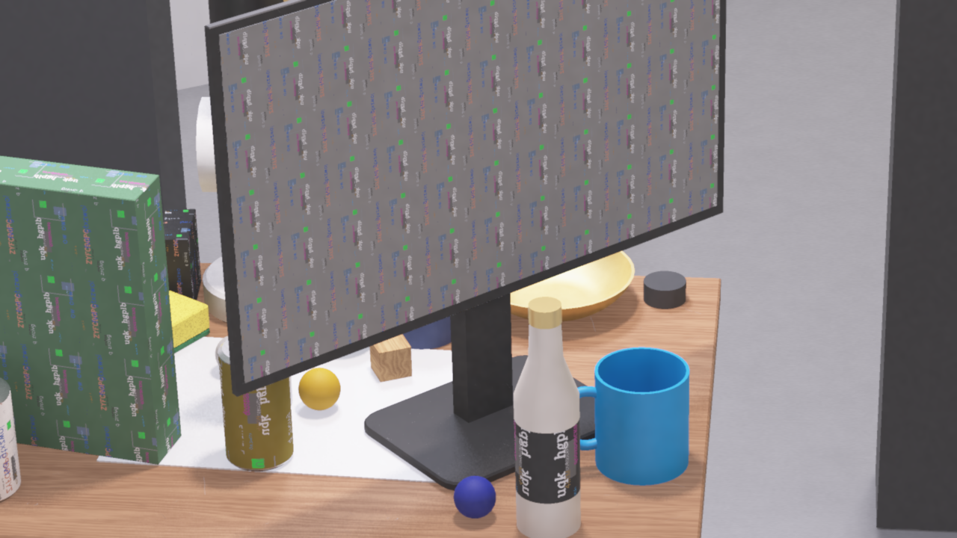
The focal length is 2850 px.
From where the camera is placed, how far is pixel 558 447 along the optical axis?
2585 millimetres

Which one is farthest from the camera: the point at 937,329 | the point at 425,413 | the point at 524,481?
the point at 937,329

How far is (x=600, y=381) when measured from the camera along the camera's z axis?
2.69 metres

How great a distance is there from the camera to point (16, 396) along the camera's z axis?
9.116ft

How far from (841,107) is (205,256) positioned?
4.221 ft

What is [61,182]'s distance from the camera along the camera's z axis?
2.67m

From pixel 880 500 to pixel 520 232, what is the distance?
149.8 centimetres

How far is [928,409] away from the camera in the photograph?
4.01 metres

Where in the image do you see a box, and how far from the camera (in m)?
(182, 252), 3.006 m

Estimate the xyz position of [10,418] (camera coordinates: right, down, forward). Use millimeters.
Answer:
(-441, 141, 2692)

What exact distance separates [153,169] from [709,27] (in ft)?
6.53

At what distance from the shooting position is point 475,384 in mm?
2785

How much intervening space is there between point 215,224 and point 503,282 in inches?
92.36

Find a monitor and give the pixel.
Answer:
(448, 182)

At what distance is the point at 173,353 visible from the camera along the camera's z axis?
9.065ft

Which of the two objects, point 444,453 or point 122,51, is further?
point 122,51

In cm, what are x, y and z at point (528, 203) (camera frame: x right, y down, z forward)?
(4.7, -6.2, 272.6)

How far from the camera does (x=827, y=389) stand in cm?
446.7

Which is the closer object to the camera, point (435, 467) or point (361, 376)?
point (435, 467)
